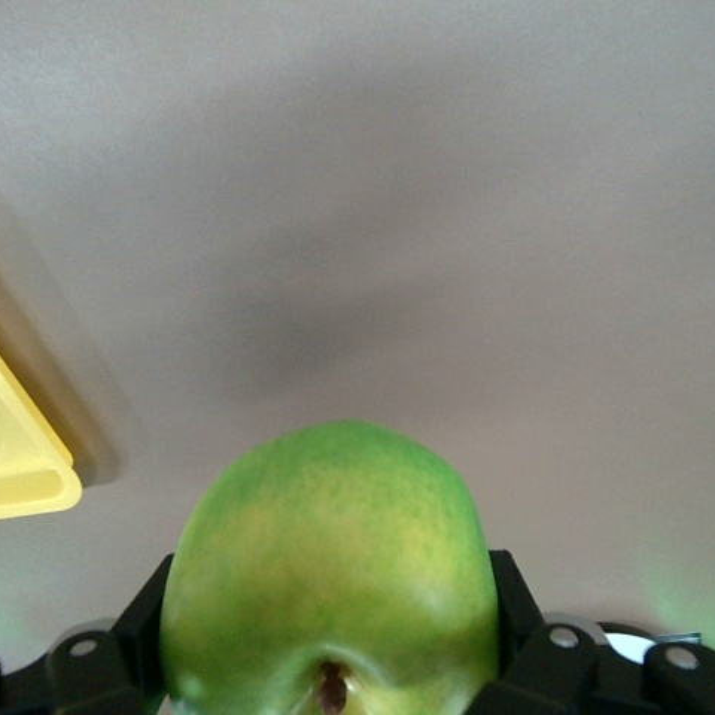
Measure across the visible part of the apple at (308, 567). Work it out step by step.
Physical size ~ 7.0 cm
Edges: (172, 567), (490, 567)
Size in pixels = 490 - 172 = 318 px
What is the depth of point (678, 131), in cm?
30.6
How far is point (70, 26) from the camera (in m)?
0.304
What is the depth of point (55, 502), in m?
0.476
